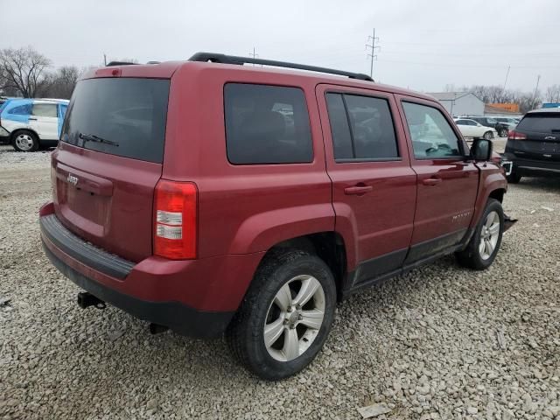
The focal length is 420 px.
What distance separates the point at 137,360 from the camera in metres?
2.76

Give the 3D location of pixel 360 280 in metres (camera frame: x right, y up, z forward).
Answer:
(0.58, -0.51, 3.04)

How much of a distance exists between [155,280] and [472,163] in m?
3.19

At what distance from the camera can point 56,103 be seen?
43.8 ft

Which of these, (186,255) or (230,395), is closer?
(186,255)

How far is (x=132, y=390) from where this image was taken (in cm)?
247

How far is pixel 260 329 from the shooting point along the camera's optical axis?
238cm

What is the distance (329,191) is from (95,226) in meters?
1.38

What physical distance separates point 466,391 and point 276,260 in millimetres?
1414

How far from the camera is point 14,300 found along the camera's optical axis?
135 inches

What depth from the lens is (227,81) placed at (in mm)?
2227

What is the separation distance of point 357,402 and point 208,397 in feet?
2.83

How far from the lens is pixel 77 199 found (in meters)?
2.58

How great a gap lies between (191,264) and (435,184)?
2.23 meters

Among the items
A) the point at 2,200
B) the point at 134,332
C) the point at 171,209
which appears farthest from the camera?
the point at 2,200

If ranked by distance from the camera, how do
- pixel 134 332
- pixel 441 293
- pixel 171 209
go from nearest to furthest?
pixel 171 209 → pixel 134 332 → pixel 441 293

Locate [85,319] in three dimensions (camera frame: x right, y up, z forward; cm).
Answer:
(-147, -83, 320)

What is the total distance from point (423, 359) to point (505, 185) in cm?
259

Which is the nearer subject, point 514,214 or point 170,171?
point 170,171

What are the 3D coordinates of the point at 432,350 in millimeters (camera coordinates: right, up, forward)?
(1078, -991, 2986)

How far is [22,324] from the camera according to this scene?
3.09 m

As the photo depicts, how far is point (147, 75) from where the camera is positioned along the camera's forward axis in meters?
2.28
